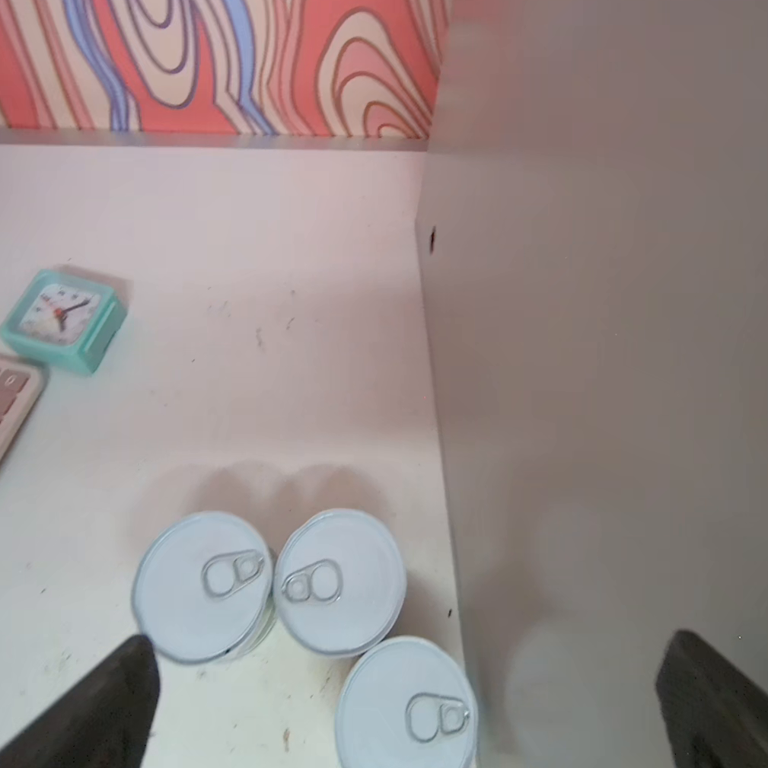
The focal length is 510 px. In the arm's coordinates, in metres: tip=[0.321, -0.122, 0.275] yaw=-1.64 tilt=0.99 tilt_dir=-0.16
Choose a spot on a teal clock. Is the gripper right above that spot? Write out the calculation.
Teal clock: pixel (69, 313)
Going straight down, the gripper lands at: (351, 681)
Error right in the picture ~ -0.220 m
Error up in the picture ~ 0.228 m
Picture right, in the arm's axes = (cos(yaw), sin(yaw)) = (cos(-1.64), sin(-1.64)) = (-0.069, -0.998)
Picture up, in the arm's axes = (-sin(yaw), cos(yaw)) = (0.998, -0.069)
Move = error right * picture right + error up * picture up = -0.220 * (-0.069, -0.998) + 0.228 * (0.998, -0.069) = (0.243, 0.204) m
Goal = tip + move = (0.321, -0.122) + (0.243, 0.204) = (0.564, 0.082) m
Distance to move = sqrt(0.243**2 + 0.204**2) = 0.317 m
Lined up (within 0.02 m)? 0.317 >= 0.02, so no
